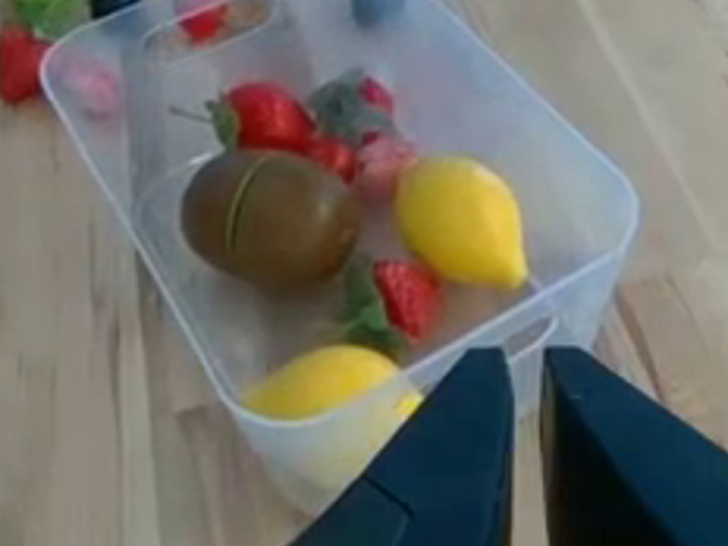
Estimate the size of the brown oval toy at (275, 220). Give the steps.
Real size: about 6.2 cm
Edge pixels: (193, 179), (347, 257)
Apparent size = sqrt((347 - 193)^2 + (257 - 179)^2) = 173 px
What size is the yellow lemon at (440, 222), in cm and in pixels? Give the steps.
Real size: about 4.1 cm
Edge pixels: (396, 222), (519, 222)
Apparent size = 519 - 396 = 123 px
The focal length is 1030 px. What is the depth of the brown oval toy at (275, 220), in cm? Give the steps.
Distance = focal length * real size / apparent size = 1030 * 6.2 / 173 = 36.9 cm
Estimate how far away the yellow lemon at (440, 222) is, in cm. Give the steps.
Distance = focal length * real size / apparent size = 1030 * 4.1 / 123 = 34.3 cm
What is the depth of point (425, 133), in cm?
44.1
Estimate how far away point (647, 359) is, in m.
0.373
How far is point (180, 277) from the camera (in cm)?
40.5
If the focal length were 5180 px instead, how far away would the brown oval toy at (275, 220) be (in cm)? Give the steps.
Distance = focal length * real size / apparent size = 5180 * 6.2 / 173 = 185.6 cm
